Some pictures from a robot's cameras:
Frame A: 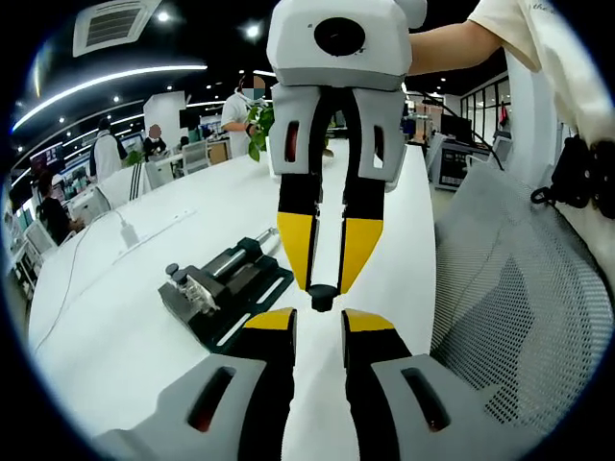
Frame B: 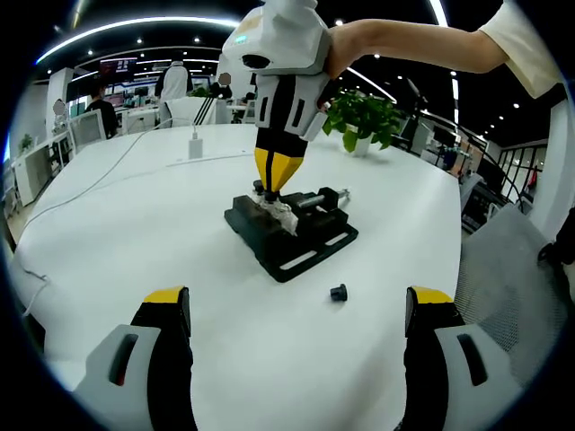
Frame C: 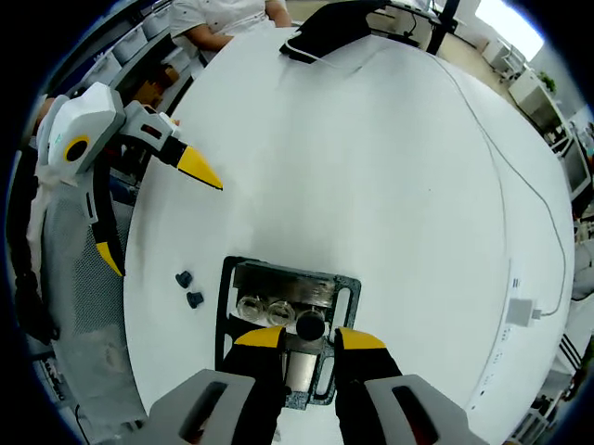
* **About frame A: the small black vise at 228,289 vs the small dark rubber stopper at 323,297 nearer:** The small dark rubber stopper.
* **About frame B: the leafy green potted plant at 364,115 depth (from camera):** 655 mm.
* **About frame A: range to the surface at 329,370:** 150 mm.
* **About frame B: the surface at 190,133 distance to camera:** 701 mm.
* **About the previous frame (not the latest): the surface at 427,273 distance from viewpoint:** 220 mm.
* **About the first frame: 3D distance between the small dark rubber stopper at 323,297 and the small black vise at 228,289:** 134 mm.
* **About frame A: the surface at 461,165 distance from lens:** 2115 mm.
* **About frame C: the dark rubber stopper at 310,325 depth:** 117 mm.
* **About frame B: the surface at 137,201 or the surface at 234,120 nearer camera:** The surface at 137,201.
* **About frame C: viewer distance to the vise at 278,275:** 144 mm.
